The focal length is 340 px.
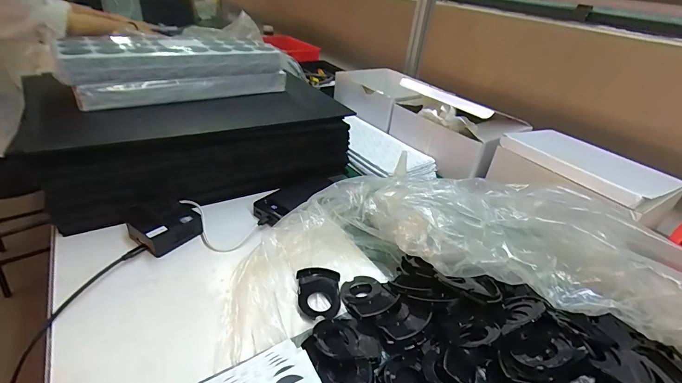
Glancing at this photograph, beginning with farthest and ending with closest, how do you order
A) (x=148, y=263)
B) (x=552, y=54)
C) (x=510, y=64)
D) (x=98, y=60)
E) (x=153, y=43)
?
(x=510, y=64) > (x=552, y=54) > (x=153, y=43) > (x=98, y=60) > (x=148, y=263)

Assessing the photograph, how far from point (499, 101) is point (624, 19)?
0.504 metres

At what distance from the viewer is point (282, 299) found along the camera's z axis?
17.13 inches

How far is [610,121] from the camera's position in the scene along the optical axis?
1.344m

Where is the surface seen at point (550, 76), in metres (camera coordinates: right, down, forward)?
(0.846, -0.466, 1.392)

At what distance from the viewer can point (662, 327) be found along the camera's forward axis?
35.7 cm

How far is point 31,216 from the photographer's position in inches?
50.23

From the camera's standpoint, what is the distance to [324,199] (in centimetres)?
52.3

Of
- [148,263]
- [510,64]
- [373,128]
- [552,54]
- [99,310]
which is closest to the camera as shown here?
[99,310]

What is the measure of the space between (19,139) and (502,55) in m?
1.652

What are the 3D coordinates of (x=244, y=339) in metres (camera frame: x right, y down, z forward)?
(-0.106, 0.163, 0.379)

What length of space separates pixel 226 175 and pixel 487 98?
1.421 meters

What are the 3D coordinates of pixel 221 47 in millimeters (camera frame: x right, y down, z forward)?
(-228, -274, 656)

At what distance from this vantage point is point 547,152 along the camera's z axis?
1.968 ft

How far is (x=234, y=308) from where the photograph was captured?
1.316 ft

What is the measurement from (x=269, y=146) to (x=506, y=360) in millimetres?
462

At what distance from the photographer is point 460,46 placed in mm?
1665

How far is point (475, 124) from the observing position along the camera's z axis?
68.2 centimetres

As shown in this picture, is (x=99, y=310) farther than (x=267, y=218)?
No

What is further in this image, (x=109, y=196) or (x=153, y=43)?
(x=153, y=43)

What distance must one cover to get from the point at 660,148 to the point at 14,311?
251.4 cm

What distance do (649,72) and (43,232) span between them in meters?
2.283
